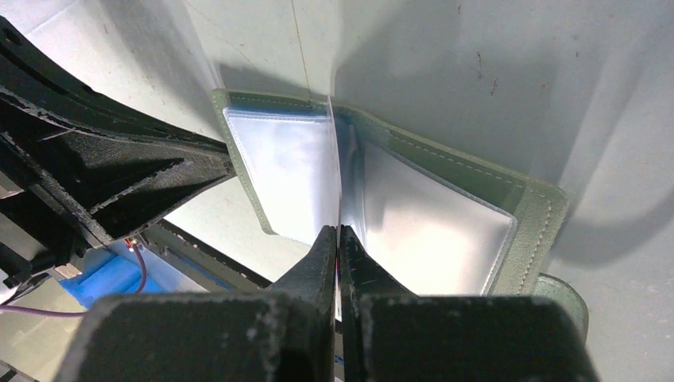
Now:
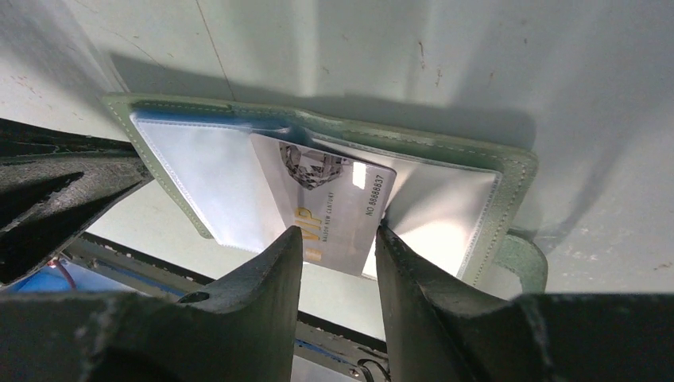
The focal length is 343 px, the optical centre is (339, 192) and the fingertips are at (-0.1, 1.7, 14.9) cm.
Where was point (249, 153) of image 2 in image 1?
[317, 147]
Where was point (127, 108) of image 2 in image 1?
[227, 102]
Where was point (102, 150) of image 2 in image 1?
[200, 142]
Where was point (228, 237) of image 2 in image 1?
[289, 235]
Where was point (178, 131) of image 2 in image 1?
[261, 125]
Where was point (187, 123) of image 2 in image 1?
[270, 117]
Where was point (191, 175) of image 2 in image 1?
[264, 169]
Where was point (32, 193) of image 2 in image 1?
[145, 169]
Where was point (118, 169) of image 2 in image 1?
[209, 161]
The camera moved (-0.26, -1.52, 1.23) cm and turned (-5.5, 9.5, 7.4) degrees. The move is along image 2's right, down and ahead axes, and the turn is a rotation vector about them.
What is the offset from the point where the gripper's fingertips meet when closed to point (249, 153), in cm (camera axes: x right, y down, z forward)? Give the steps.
Same point in image 1: (317, 147)
Lens distortion: small
Corrected for the turn = (317, 147) rotated by (5.5, -9.5, -7.4) degrees = (250, 118)
Parallax in y = 118 - 153 = -35 px
Pixels from centre = 118 - 192 = -74 px
Depth = (focal length · move down - pixels from centre · move ahead) / parallax = (343 · (-1.52) - (-74) · 1.23) / (-35) = (-521.36 - (-91.02)) / (-35) = -430.34 / (-35) = 12.3 cm
Right of the camera = (x - centre x) · depth / focal length = (249 - 339) · 12.3 / 343 = -3.2 cm
Down from the camera = (y - centre y) · depth / focal length = (153 - 192) · 12.3 / 343 = -1.4 cm
Offset = (right, down, depth) - fingertips = (-3.2, -1.4, 12.3) - (-0.1, 1.7, 14.9) = (-3.1, -3.1, -2.6) cm
Is that point where the fingertips would close? no
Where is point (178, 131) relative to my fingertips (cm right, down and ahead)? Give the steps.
Same point in image 1: (261, 125)
Lens distortion: small
Corrected for the turn = (261, 125) rotated by (5.5, -9.5, -7.4) degrees = (185, 101)
Parallax in y = 101 - 131 = -30 px
Pixels from centre = 101 - 192 = -91 px
Depth = (focal length · move down - pixels from centre · move ahead) / parallax = (343 · (-1.52) - (-91) · 1.23) / (-30) = (-521.36 - (-111.93)) / (-30) = -409.43 / (-30) = 13.6 cm
Right of the camera = (x - centre x) · depth / focal length = (178 - 339) · 13.6 / 343 = -6.4 cm
Down from the camera = (y - centre y) · depth / focal length = (131 - 192) · 13.6 / 343 = -2.4 cm
Offset = (right, down, depth) - fingertips = (-6.4, -2.4, 13.6) - (-0.1, 1.7, 14.9) = (-6.3, -4.1, -1.3) cm
Is that point where the fingertips would close? no
